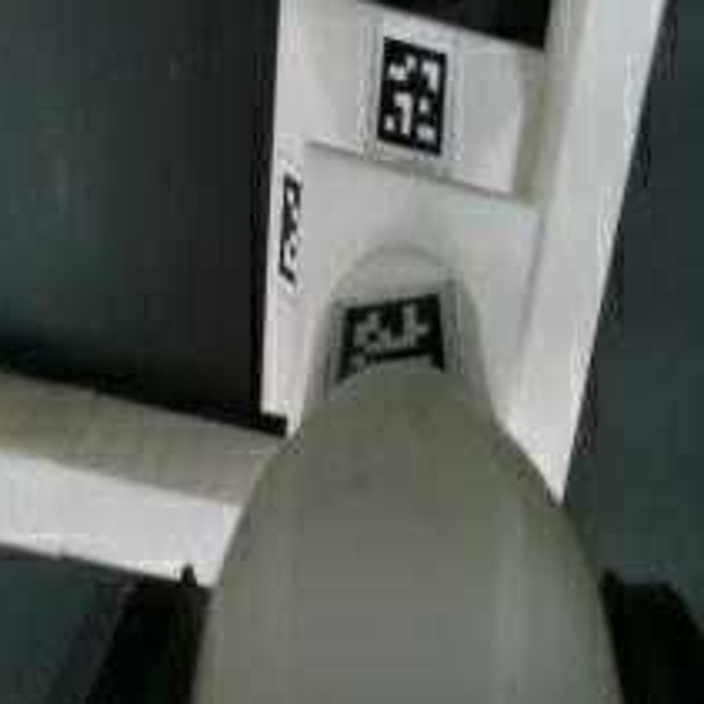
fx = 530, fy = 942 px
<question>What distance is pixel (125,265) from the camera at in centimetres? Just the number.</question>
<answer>19.7</answer>
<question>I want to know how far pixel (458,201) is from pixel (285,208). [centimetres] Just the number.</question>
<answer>7.4</answer>
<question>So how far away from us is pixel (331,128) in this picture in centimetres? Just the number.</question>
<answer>16.3</answer>
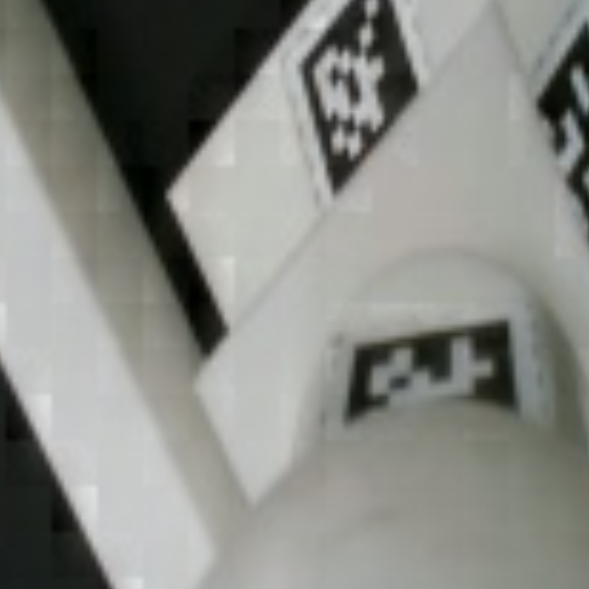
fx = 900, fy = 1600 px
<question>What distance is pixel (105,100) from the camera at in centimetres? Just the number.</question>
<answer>20.4</answer>
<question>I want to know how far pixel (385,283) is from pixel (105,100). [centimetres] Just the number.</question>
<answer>9.5</answer>
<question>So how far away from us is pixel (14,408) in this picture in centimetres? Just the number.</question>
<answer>22.0</answer>
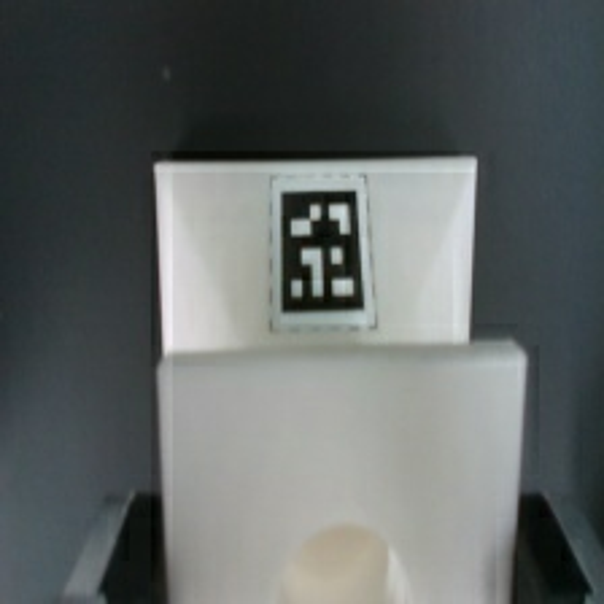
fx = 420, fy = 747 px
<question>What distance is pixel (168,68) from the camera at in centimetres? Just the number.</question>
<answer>11.9</answer>
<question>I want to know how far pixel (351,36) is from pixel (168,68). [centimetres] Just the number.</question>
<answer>5.2</answer>
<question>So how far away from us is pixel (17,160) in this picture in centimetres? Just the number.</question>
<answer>11.9</answer>
